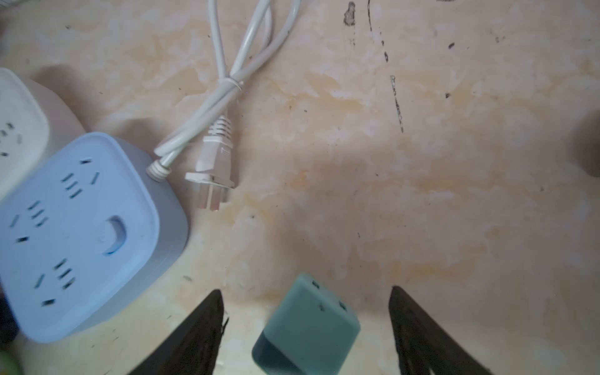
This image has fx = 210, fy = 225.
The point at (474, 270) lies at roughly 4.9 inches from the camera.
Measured from the camera, the farther of the point at (551, 78) and the point at (541, 265) is the point at (551, 78).
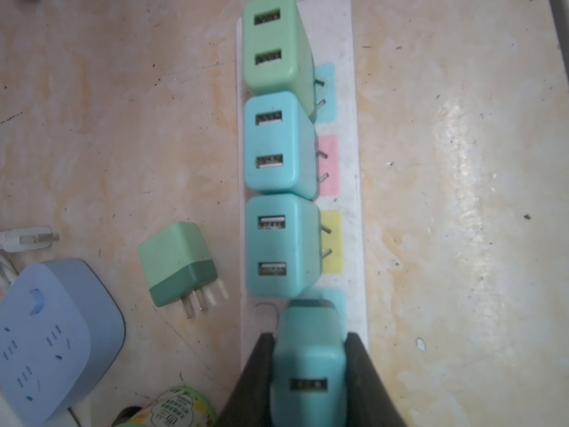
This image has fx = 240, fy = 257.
The point at (555, 148) lies at roughly 4.9 inches from the camera.
Measured from the camera, the farther of the point at (96, 17) and the point at (521, 200) is the point at (96, 17).
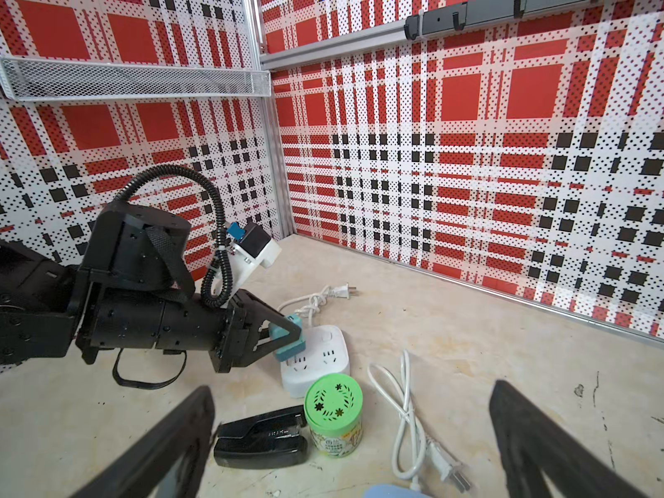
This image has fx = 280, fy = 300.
The point at (414, 445) lies at roughly 11.8 inches from the camera.
Measured from the camera, the farther of the point at (421, 360) and the point at (368, 277) is the point at (368, 277).
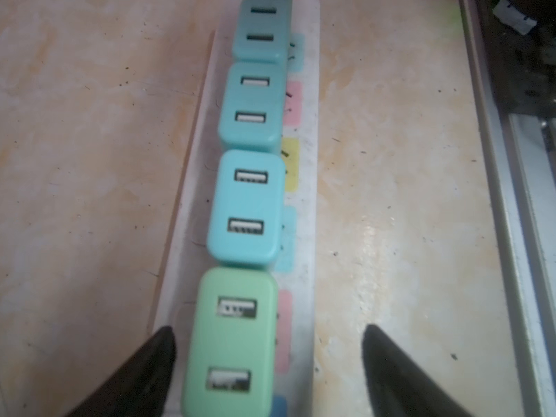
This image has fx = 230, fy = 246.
The point at (448, 215) lies at roughly 6.5 inches from the camera.
Measured from the camera, the farther of the point at (472, 248) and the point at (116, 81) is the point at (116, 81).
